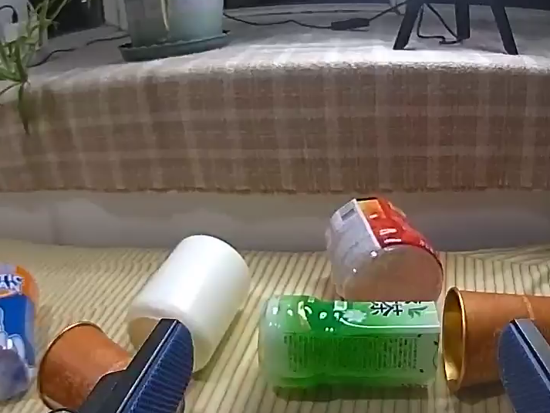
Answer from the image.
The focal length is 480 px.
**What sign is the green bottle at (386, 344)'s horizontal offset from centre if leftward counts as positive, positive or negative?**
negative

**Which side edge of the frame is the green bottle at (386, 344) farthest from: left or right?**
left

